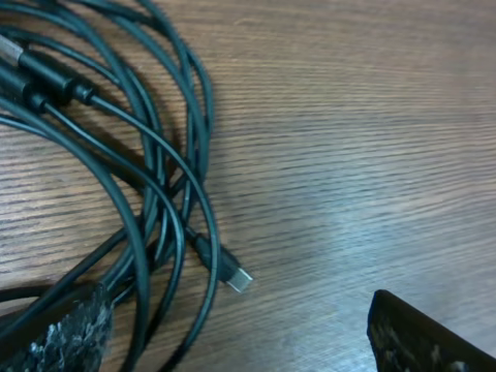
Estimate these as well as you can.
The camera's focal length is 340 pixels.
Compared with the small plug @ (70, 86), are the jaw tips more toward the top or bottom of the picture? The jaw tips are closer to the bottom edge than the small plug @ (70, 86).
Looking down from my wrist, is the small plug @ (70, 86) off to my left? Yes.
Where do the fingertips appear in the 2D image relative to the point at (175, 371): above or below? In the 2D image, the fingertips are above the point at (175, 371).
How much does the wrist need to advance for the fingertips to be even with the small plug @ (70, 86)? Something like 3.8 centimeters.
